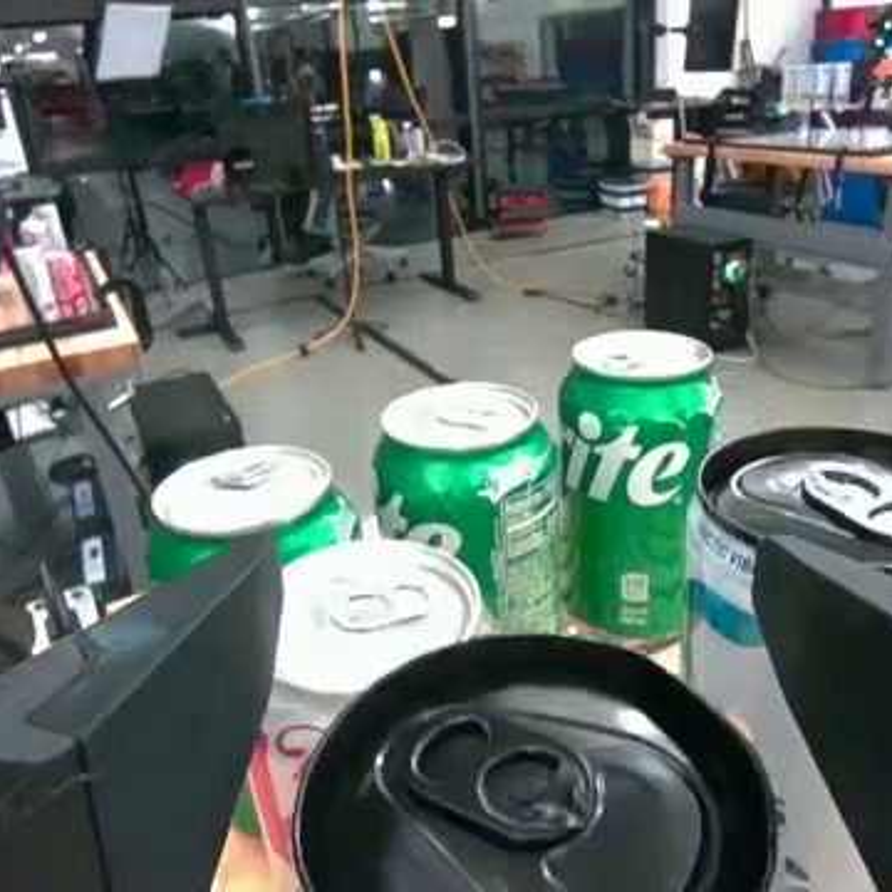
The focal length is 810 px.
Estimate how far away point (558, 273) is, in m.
4.693
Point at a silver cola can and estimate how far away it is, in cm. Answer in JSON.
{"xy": [873, 494], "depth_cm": 14.8}
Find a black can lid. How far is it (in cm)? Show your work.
Location: (531, 769)
Edge pixels: (310, 764), (756, 764)
Size in the image = 756 - 310 = 446 px
Actual size ≈ 5.4 cm
Distance = focal length * actual size / size in the image = 810 * 5.4 / 446 = 9.8 cm
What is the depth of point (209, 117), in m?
3.716
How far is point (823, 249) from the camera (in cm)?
316.5
